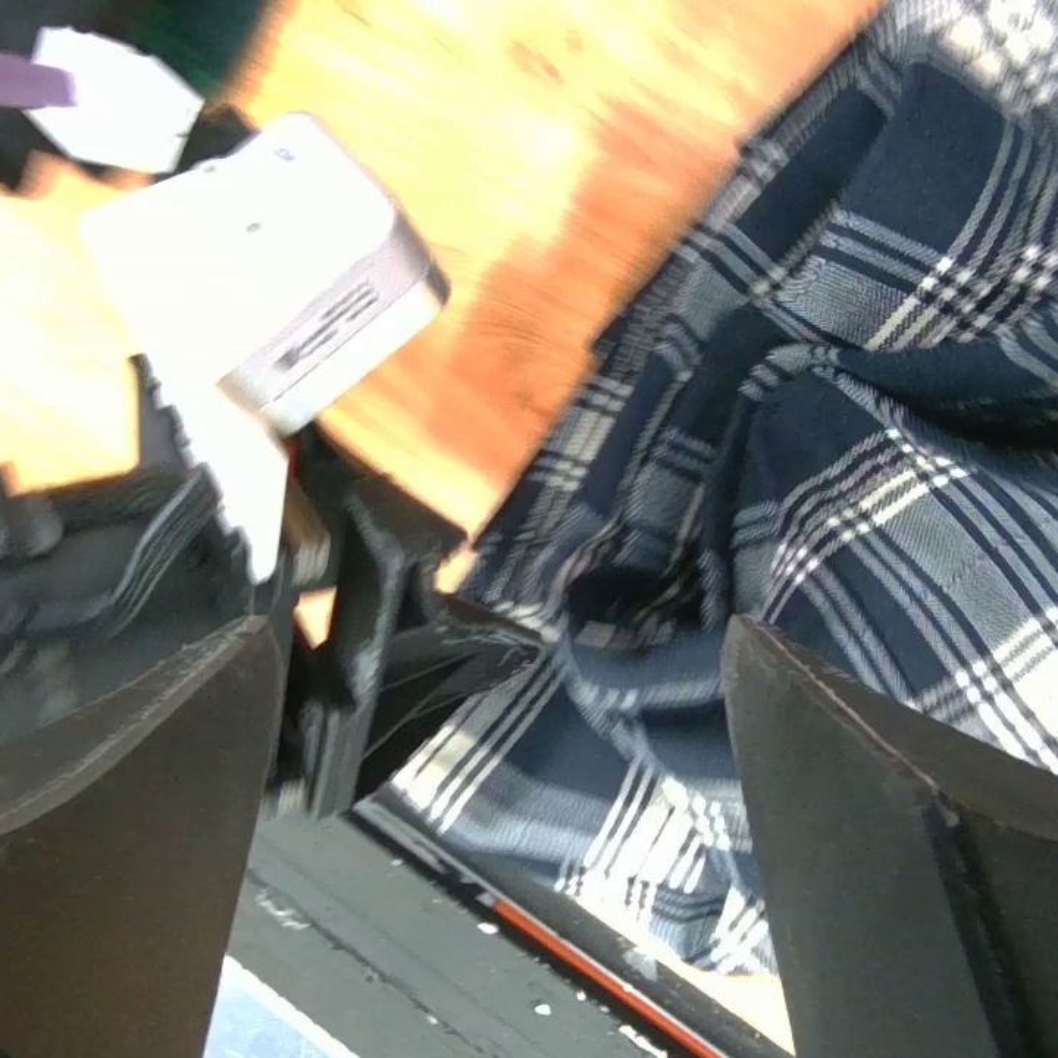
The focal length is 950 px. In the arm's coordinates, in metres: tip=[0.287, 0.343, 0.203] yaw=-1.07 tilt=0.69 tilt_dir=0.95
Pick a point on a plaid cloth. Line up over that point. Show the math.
Plaid cloth: at (1005, 420)
Where the gripper would land: (685, 441)
Offset right in the image ≈ 0.091 m
Offset up in the image ≈ 0.013 m
Image right, in the arm's axes = (cos(yaw), sin(yaw)) = (cos(-1.07), sin(-1.07)) = (0.480, -0.877)
Image up, in the arm's axes = (-sin(yaw), cos(yaw)) = (0.877, 0.480)
Move = offset right × image right + offset up × image up = 0.091 × (0.480, -0.877) + 0.013 × (0.877, 0.480) = (0.055, -0.074) m
Target = tip + move = (0.287, 0.343) + (0.055, -0.074) = (0.342, 0.269) m
Length of the move = √(0.055² + (-0.074)²) = 0.092 m
Lined up already (within 0.02 m)? 0.092 ≥ 0.02, so no
